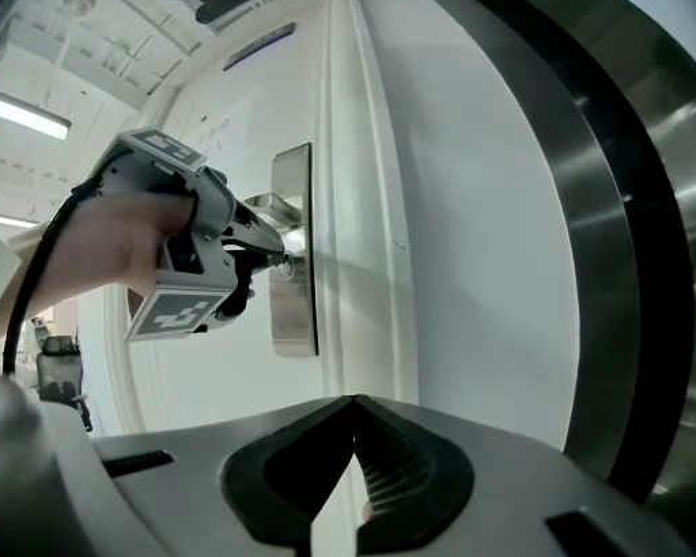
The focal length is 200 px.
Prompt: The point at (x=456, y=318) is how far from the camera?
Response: 18.3 cm

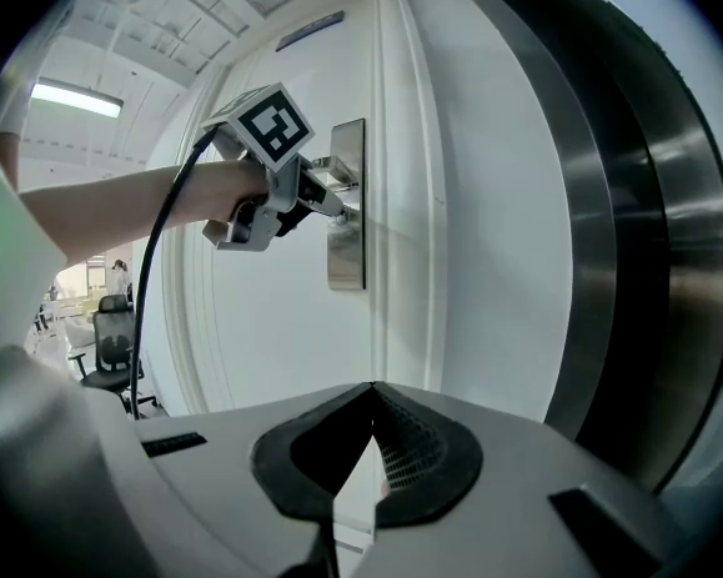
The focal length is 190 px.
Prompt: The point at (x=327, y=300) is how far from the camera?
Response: 34.0 cm

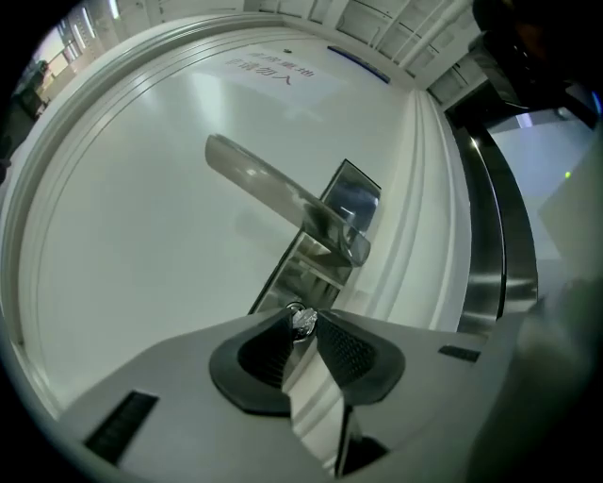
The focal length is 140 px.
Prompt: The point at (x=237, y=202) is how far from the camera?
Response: 13.2 cm

